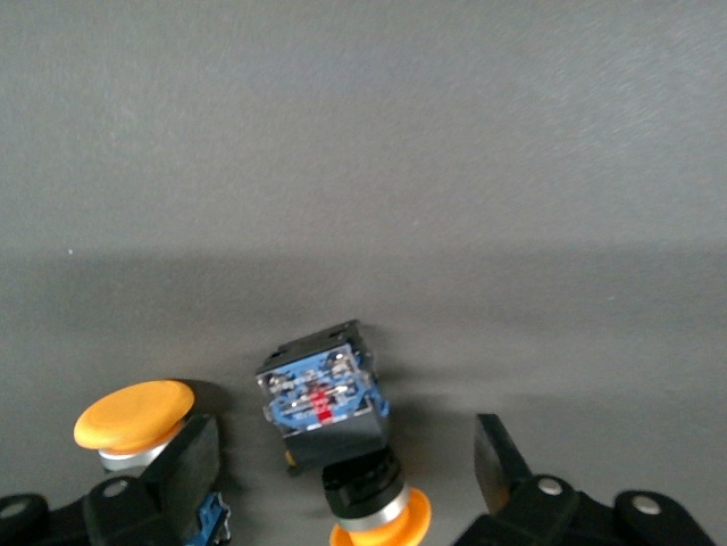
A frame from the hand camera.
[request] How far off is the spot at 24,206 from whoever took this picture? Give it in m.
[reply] ~0.164 m.
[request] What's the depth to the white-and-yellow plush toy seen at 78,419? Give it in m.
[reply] Not found.
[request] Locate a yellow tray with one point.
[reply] No yellow tray visible.
